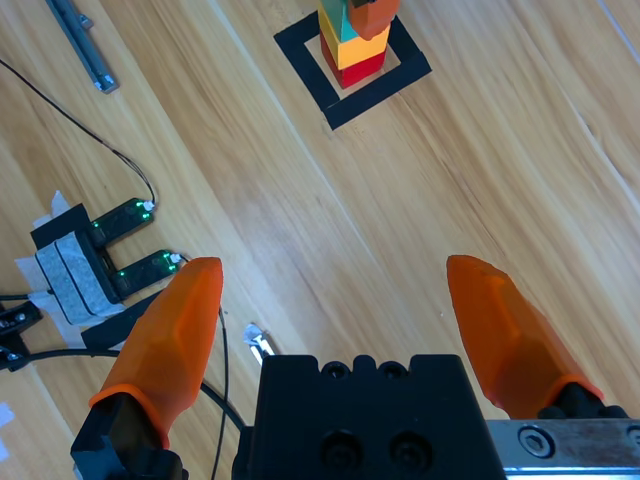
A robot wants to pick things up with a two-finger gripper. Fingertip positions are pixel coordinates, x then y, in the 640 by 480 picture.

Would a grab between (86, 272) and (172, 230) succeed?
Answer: No

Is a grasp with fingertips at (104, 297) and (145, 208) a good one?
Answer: No

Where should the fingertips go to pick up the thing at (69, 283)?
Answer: [[91, 216], [138, 304]]

